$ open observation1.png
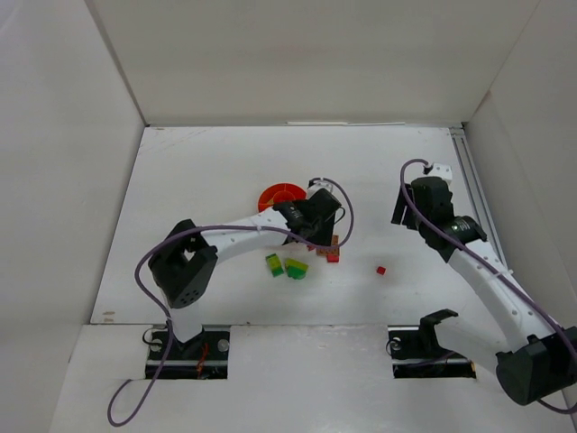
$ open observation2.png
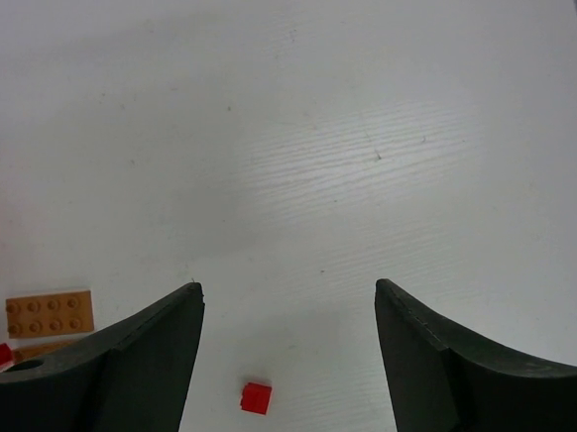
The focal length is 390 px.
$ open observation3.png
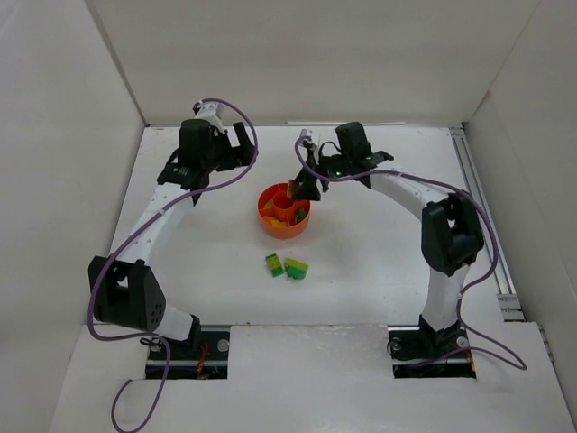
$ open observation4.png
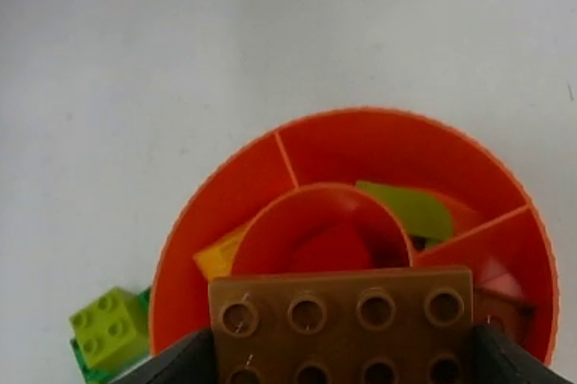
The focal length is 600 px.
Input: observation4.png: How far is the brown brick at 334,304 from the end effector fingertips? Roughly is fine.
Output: 14 millimetres
